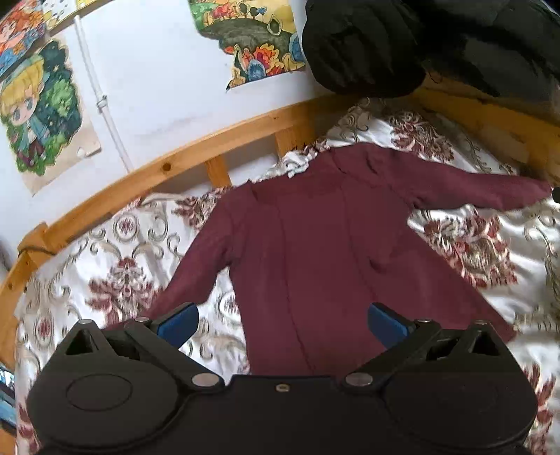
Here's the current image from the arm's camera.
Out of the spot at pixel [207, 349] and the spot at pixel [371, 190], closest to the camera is the spot at pixel [207, 349].
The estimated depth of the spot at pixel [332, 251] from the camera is 42.2cm.
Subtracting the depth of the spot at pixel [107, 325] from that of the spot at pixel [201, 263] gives 11.5cm.
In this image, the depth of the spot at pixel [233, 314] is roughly 38.2cm.
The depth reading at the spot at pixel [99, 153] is 49.6cm.
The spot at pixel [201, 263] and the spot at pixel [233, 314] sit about 11.8cm from each other.
